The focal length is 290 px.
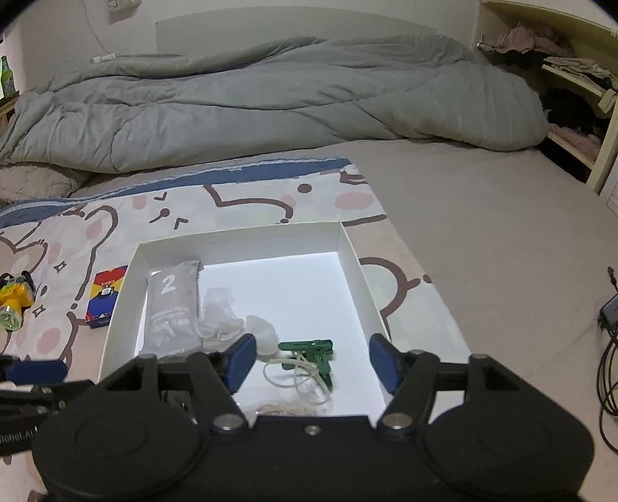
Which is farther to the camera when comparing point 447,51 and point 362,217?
point 447,51

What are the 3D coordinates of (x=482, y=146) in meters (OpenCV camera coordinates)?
(0.513, -0.369, 0.717)

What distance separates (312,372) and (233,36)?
3.730 feet

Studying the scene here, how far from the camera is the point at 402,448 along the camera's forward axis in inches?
1.85

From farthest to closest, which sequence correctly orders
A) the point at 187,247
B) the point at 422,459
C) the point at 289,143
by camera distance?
the point at 289,143, the point at 187,247, the point at 422,459

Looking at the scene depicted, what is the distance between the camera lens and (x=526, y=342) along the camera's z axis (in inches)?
11.63

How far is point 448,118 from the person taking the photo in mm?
665

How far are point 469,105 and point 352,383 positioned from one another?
2.796 feet

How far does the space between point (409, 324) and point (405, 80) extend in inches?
28.35

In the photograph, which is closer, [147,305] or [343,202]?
[147,305]

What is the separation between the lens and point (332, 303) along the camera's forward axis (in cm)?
33.0

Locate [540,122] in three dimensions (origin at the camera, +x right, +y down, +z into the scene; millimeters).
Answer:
(805, -517, 687)

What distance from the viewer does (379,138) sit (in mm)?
698

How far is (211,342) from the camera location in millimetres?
254

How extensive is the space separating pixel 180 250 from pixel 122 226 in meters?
0.171

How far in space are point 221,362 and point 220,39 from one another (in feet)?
3.827

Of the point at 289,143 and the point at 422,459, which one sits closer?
the point at 422,459

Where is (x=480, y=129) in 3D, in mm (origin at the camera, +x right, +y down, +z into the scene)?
(494, -411, 684)

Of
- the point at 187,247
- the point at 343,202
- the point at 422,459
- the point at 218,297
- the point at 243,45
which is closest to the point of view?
the point at 422,459

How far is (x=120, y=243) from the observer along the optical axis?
1.264 ft

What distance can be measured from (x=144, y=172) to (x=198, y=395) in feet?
2.308

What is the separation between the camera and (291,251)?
0.376 m

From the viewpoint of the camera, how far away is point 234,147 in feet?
1.958
